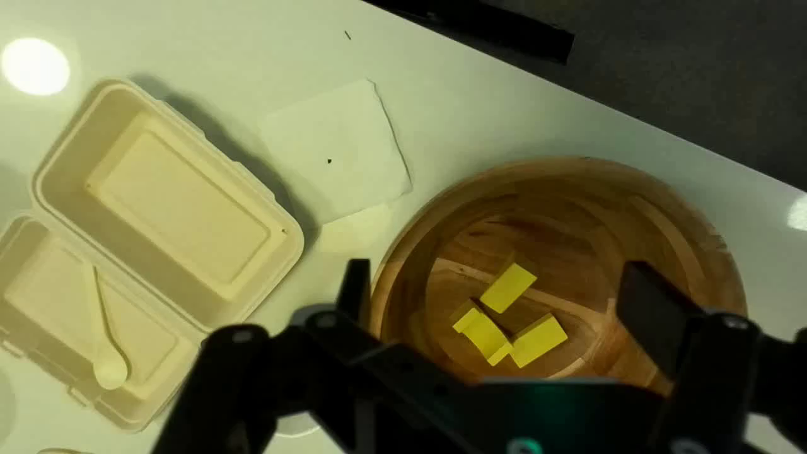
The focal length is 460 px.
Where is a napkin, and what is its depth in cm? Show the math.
Position in the image: (340, 148)
Edges: (313, 97), (356, 211)
Apparent size = √((356 − 313)² + (211 − 97)²) = 122 px
Actual size ≈ 12.2 cm
Distance from the camera = focal length × actual size ÷ apparent size = 460 × 12.2 ÷ 122 = 46.0 cm
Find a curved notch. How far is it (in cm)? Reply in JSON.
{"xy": [483, 335], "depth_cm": 47.0}
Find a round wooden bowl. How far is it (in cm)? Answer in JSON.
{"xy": [570, 169], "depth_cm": 36.0}
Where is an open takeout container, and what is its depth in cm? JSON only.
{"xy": [183, 202], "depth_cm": 48.3}
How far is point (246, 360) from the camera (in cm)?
9.9
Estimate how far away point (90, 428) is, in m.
0.536
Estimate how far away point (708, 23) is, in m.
1.161
